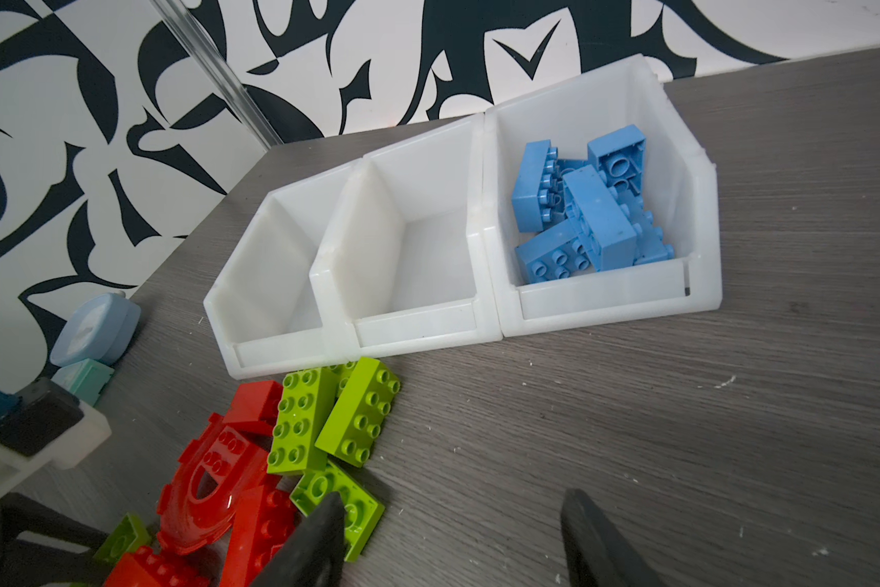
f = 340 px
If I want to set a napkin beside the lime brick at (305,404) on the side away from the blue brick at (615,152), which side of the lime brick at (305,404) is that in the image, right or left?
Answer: left
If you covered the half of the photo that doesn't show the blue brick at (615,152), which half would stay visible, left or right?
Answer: right
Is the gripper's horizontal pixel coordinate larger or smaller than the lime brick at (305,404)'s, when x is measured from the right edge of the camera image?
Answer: smaller
